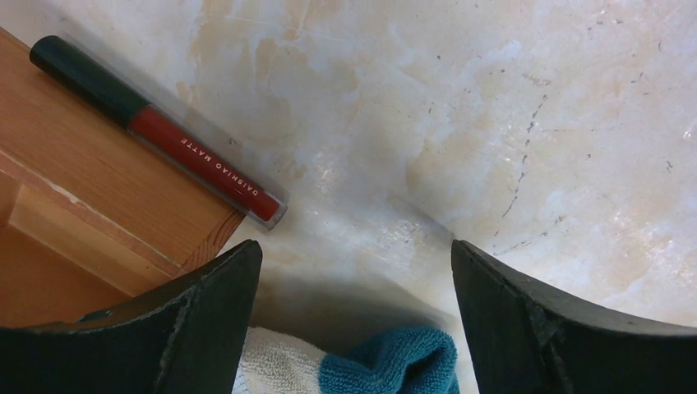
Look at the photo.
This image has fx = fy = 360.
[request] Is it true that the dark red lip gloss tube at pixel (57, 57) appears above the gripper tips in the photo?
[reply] Yes.
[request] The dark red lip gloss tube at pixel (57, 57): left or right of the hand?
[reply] Going by the photo, left.
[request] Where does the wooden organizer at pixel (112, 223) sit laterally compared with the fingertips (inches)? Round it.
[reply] About 3 inches to the left.
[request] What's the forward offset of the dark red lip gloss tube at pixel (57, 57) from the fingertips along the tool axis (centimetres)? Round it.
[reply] That'd be 3 centimetres.
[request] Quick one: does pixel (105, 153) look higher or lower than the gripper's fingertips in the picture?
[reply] Pixel (105, 153) is higher in the picture.
